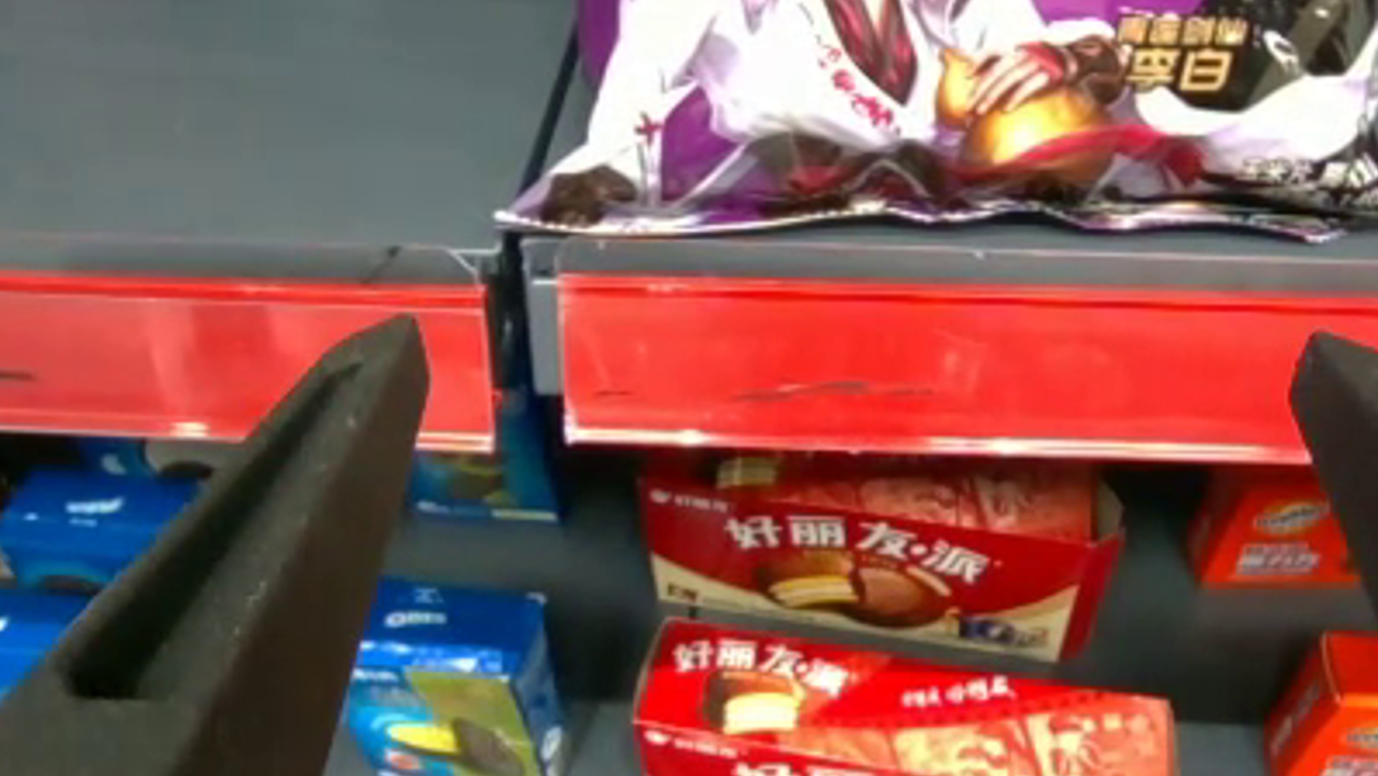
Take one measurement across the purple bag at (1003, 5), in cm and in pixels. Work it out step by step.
True size ≈ 15.5 cm
Endpoints: (583, 5), (1372, 5)
Size in pixels = 1372 − 583 = 789 px
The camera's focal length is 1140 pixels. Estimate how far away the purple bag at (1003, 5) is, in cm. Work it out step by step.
Distance from the camera = focal length × true size / size in pixels = 1140 × 15.5 / 789 = 22.4 cm
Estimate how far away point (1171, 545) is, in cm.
64.6
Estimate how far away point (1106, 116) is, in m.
0.219
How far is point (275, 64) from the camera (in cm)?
30.0
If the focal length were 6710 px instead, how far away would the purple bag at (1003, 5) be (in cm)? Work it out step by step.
Distance from the camera = focal length × true size / size in pixels = 6710 × 15.5 / 789 = 131.8 cm
